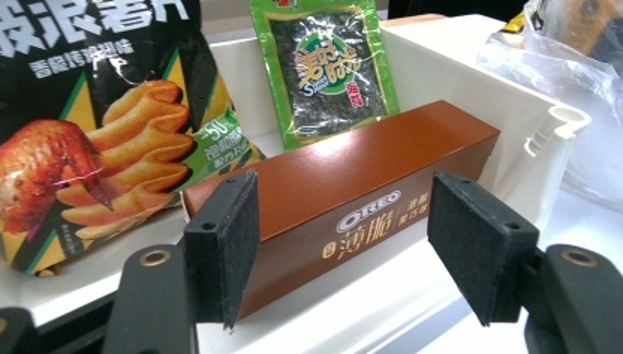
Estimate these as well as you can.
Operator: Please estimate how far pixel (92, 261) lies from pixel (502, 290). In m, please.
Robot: approx 0.202 m
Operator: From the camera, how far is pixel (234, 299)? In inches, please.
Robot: Close to 3.1 in.
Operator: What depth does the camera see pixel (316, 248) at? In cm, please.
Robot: It's roughly 15.8 cm from the lens.
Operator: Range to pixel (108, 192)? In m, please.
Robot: About 0.160 m.
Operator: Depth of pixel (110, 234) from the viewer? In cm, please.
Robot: I'd estimate 17.6 cm.
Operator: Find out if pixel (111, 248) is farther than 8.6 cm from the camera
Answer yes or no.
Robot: yes
